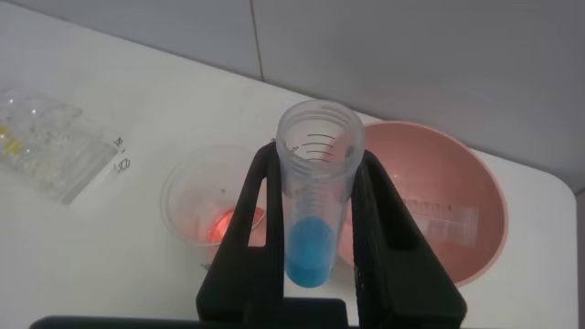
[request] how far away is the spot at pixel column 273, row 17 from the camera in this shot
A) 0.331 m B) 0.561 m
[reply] A
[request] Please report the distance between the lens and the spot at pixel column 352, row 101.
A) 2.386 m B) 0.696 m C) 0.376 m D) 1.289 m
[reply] C
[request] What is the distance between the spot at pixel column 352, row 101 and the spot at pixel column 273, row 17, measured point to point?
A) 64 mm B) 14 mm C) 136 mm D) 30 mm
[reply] C
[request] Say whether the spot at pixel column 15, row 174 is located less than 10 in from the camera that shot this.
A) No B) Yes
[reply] A
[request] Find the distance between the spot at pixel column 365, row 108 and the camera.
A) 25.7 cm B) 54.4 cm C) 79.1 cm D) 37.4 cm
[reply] D
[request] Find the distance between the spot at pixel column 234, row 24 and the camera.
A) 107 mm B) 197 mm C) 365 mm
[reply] C
